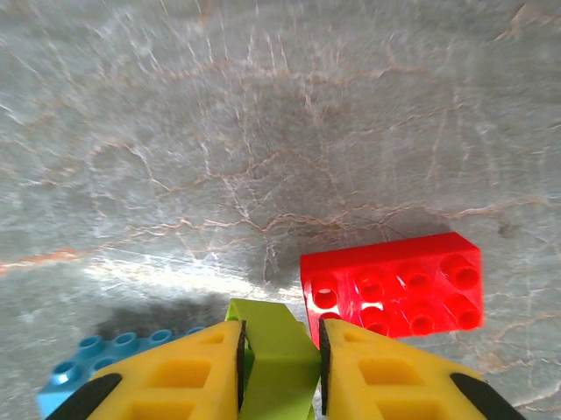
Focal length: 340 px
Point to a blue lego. [105, 349]
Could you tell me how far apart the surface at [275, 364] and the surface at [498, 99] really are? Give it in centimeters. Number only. 11.9
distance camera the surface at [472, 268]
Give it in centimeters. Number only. 11.8
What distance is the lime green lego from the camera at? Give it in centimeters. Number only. 9.4
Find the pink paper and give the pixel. Not in the image
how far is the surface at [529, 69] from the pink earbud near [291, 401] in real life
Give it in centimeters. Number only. No pink earbud in view
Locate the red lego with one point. [394, 283]
